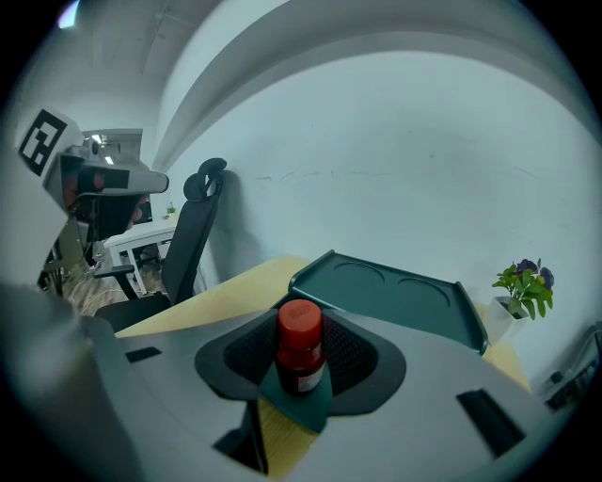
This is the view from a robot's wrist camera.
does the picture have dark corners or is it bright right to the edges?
the corners are black, like you'd get from a fisheye lens.
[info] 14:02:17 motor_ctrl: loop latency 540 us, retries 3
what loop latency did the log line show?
540 us
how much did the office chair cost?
i can't tell the price of the chair from a photo.
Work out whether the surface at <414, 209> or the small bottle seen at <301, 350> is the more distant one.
the surface at <414, 209>
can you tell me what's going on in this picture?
a gripper is holding a red bottle near a wooden table with a dark green tray and a potted plant, with an office chair off to the left.
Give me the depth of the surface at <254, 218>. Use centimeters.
51.4 cm
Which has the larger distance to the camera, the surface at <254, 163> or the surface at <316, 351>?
the surface at <254, 163>
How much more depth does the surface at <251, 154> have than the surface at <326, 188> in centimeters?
10.9 cm
